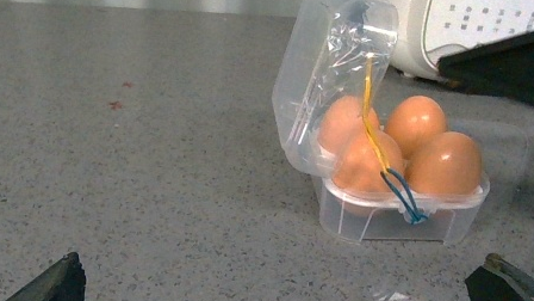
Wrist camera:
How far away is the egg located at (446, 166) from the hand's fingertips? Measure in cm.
19.2
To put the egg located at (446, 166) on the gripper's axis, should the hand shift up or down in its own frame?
down
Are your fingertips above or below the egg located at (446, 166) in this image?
below
